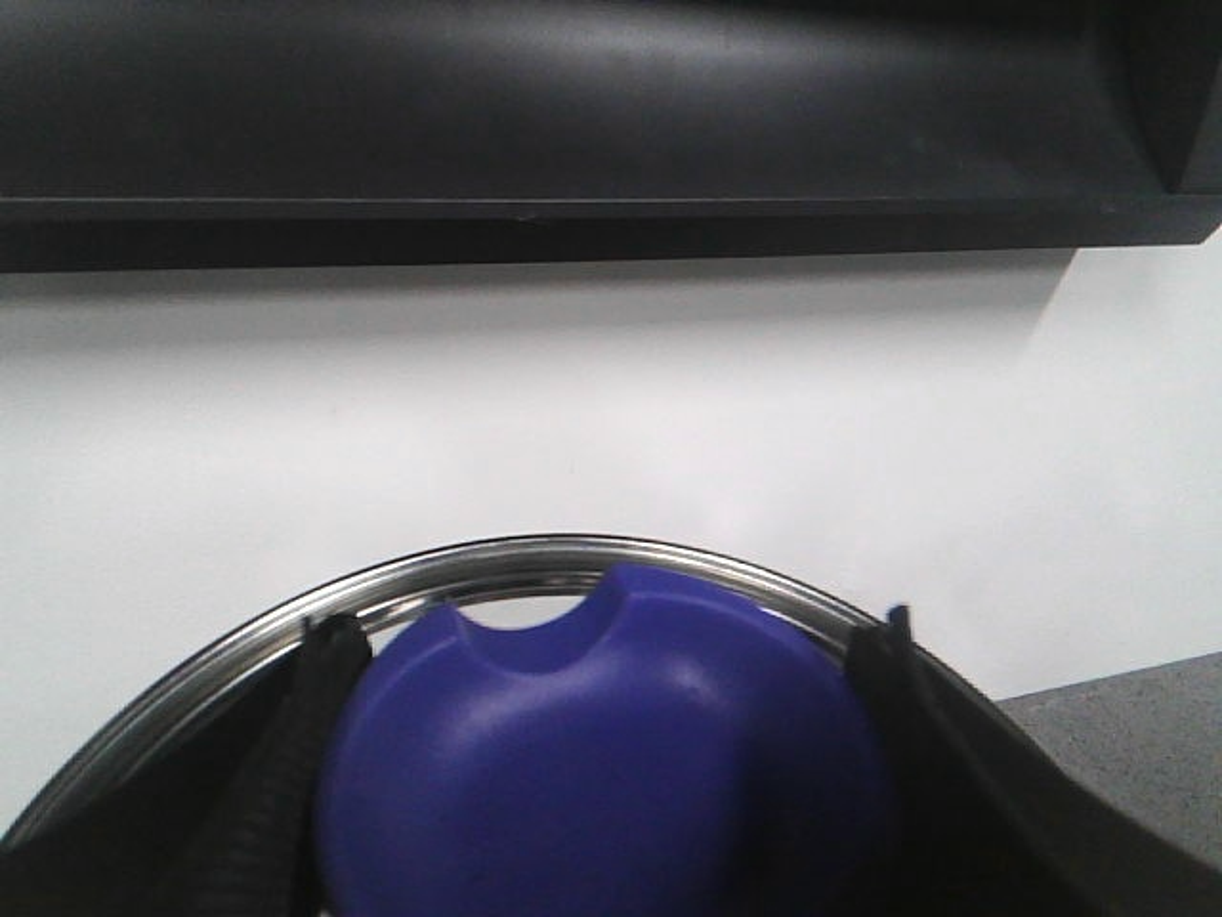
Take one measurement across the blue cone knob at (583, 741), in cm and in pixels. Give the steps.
True size ≈ 5.1 cm
Opposite edges: (333, 741), (875, 741)
Apparent size = 875 - 333 = 542 px
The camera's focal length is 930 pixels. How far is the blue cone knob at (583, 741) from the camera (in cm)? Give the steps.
Depth = focal length × true size / apparent size = 930 × 5.1 / 542 = 8.8 cm
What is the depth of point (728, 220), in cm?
34.0
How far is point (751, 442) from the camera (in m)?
0.459
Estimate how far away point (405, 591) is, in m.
0.145
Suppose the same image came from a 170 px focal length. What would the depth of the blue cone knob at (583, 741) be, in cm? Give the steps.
Depth = focal length × true size / apparent size = 170 × 5.1 / 542 = 1.6 cm
